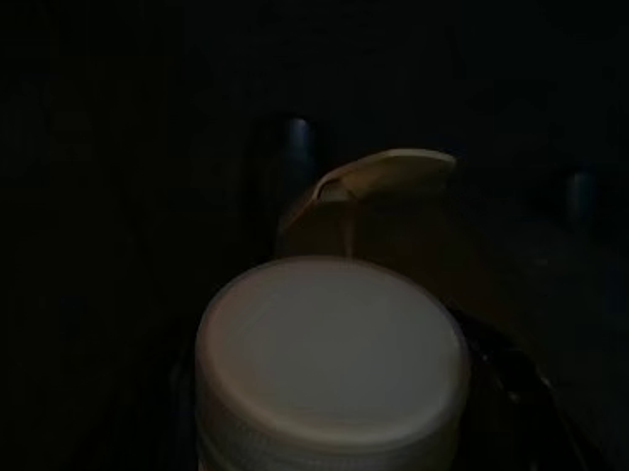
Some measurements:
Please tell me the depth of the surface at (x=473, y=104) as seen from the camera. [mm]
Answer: 663 millimetres
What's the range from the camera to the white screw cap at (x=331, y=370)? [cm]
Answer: 8.3 centimetres
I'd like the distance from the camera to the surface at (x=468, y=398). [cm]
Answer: 9.0 centimetres
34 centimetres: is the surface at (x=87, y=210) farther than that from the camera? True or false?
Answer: true
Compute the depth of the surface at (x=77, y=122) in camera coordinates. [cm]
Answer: 71.1 centimetres
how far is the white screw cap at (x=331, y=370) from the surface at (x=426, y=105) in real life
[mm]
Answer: 597 millimetres
